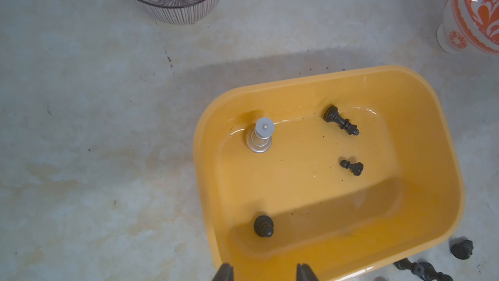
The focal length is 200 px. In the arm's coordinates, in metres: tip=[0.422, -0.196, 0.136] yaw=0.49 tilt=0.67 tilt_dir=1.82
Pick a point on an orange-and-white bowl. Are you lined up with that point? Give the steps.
Orange-and-white bowl: at (492, 11)
Going straight down, the gripper lands at: (236, 228)
Error right in the image ~ 0.346 m
Error up in the image ~ 0.269 m
Image right, in the arm's axes = (cos(yaw), sin(yaw)) = (cos(0.49), sin(0.49)) = (0.882, 0.471)
Image up, in the arm's axes = (-sin(yaw), cos(yaw)) = (-0.471, 0.882)
Move = error right * image right + error up * image up = 0.346 * (0.882, 0.471) + 0.269 * (-0.471, 0.882) = (0.178, 0.400) m
Target = tip + move = (0.422, -0.196) + (0.178, 0.400) = (0.600, 0.204) m
Distance to move = sqrt(0.178**2 + 0.400**2) = 0.438 m
Lined up (within 0.02 m)? 0.438 >= 0.02, so no
